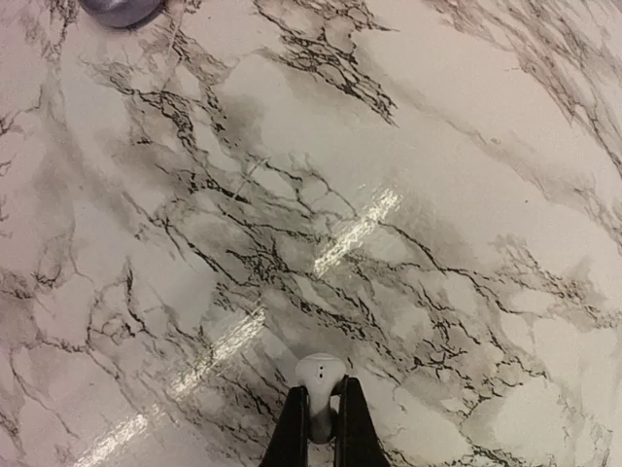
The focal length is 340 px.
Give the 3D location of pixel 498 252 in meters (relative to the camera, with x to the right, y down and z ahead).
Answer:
(0.090, 0.010, 0.137)

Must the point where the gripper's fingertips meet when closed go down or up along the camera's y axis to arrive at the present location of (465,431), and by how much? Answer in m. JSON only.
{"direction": "down", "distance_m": 0.043}

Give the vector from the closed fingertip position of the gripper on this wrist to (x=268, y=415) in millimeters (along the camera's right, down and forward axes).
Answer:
(-16, 26, 32)

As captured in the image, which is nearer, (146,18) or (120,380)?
(120,380)

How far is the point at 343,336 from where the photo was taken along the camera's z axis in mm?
131

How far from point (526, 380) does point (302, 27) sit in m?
0.211

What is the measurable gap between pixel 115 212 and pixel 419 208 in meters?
0.135

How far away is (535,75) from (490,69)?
0.117ft

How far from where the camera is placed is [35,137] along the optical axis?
0.138 meters

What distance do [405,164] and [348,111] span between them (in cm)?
3.5

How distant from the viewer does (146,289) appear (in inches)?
5.15

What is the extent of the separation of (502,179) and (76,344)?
21.9cm

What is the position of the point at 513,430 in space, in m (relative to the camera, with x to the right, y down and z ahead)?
(0.107, 0.101, 0.126)

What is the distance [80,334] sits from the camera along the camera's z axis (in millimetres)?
127

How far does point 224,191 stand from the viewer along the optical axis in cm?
13.7

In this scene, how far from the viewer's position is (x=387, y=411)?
0.127 meters

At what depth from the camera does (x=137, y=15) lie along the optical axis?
139 mm

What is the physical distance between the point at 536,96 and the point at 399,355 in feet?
0.530

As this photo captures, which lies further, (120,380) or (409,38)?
(409,38)

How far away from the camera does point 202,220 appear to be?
0.135 metres

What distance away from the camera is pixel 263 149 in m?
0.140

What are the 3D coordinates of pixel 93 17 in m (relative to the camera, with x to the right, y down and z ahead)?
(-0.119, -0.121, 0.138)

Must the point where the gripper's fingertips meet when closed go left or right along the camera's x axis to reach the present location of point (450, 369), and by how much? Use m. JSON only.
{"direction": "right", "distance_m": 0.064}

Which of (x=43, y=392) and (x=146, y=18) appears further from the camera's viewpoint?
(x=146, y=18)

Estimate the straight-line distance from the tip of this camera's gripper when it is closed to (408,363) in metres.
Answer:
0.057
